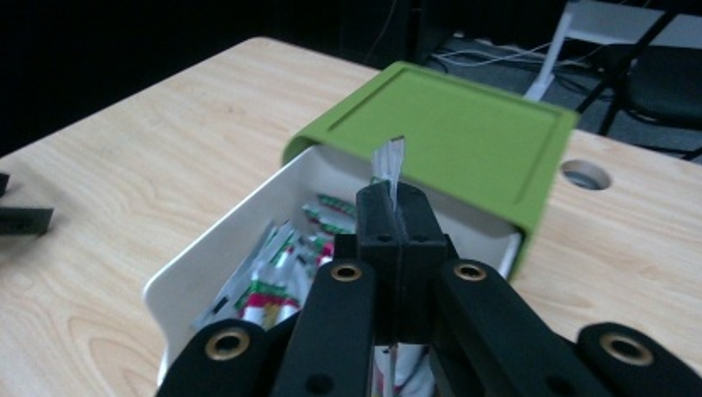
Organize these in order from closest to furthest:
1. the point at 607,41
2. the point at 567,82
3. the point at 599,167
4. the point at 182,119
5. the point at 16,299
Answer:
the point at 16,299
the point at 599,167
the point at 182,119
the point at 607,41
the point at 567,82

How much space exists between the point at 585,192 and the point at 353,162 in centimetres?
28.0

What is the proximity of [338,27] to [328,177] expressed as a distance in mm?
1422

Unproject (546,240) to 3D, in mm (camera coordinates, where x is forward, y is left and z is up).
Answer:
(329, -175, -37)

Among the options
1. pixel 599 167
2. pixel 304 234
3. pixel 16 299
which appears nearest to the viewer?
pixel 304 234

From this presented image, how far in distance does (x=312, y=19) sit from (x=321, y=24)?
0.132 feet

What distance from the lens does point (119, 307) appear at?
27.8 centimetres

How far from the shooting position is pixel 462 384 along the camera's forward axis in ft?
0.22

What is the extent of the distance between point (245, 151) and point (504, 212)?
311mm

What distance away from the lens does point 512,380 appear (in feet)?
0.16

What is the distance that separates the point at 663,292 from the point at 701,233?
0.306ft

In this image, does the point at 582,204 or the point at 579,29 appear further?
the point at 579,29

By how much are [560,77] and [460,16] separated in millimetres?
653

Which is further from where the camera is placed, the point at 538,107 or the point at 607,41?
the point at 607,41

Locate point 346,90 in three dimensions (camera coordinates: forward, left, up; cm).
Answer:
(51.1, 0.6, 14.9)

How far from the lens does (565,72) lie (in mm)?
1851

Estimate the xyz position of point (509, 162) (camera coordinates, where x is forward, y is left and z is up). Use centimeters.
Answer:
(20.9, -9.0, 2.1)

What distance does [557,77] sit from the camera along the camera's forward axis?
1.81 meters

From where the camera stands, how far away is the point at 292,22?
148.9 cm

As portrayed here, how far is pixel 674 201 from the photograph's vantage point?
0.36 m

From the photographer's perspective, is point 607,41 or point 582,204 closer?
point 582,204

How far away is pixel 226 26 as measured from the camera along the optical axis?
119.7 cm

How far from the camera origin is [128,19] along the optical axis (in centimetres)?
90.0
